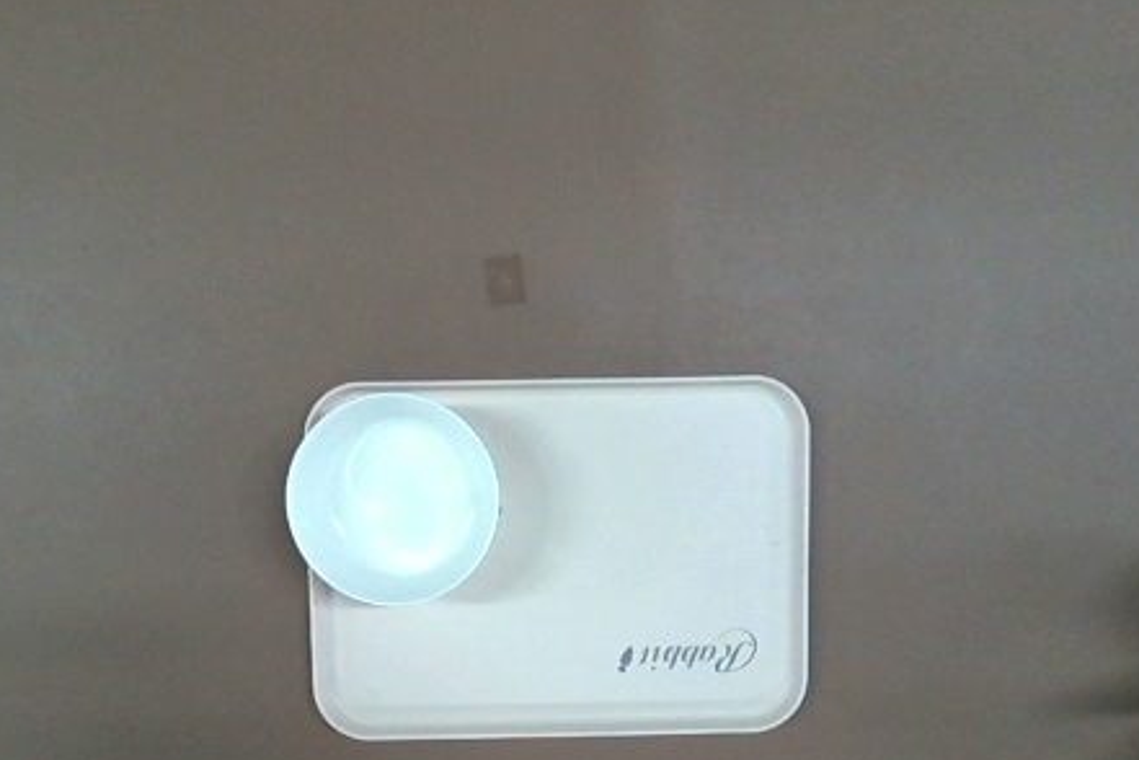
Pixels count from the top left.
Question: Tell me the width of the bowl in the real world. [inches]
Answer: 4.7 inches.

Question: In this picture, how far from the camera is the bowl, in inches?
Answer: 23.5 inches.

Question: How far from the camera would you say the tray is, in inches?
Answer: 24.4 inches.

